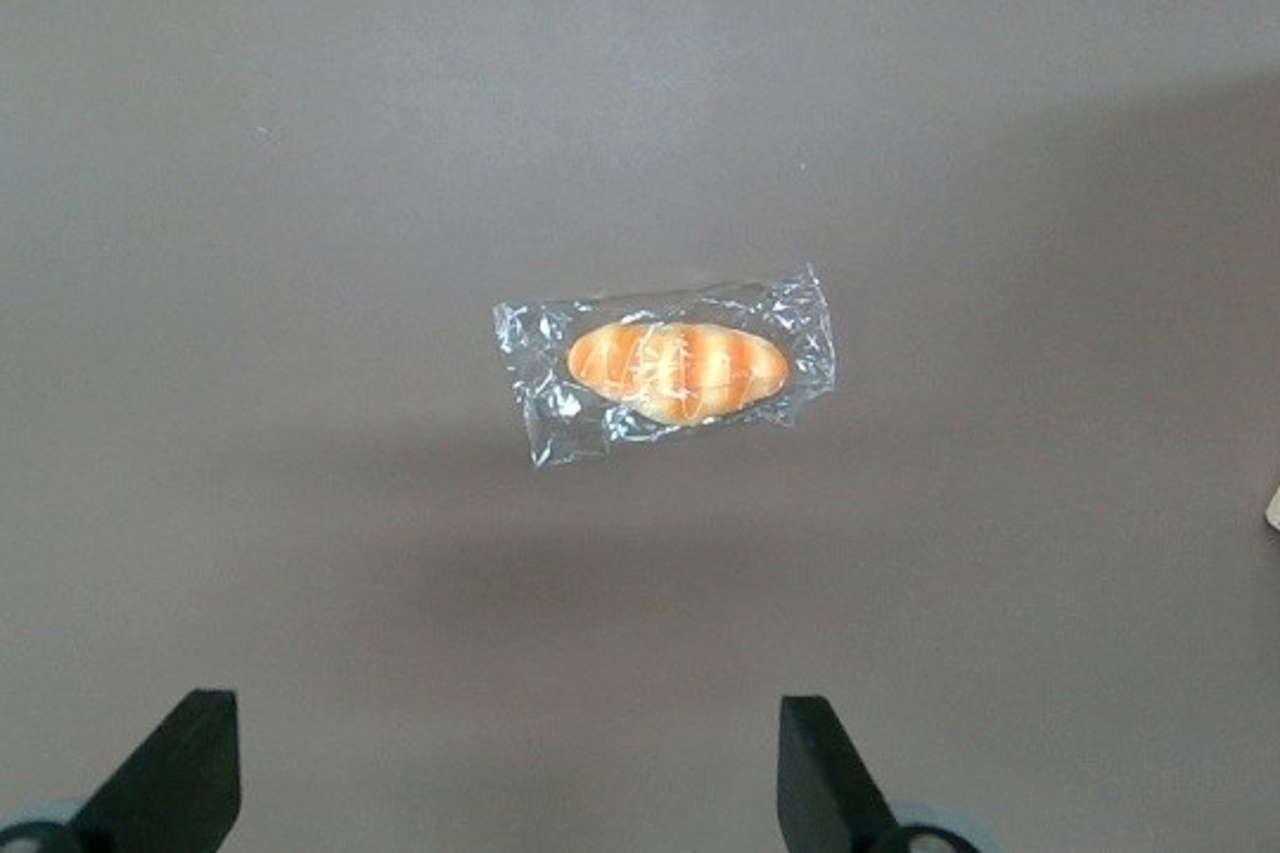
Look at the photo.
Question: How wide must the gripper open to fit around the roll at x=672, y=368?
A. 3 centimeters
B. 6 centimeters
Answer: B.

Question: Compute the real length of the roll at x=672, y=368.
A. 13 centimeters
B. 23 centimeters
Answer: A.

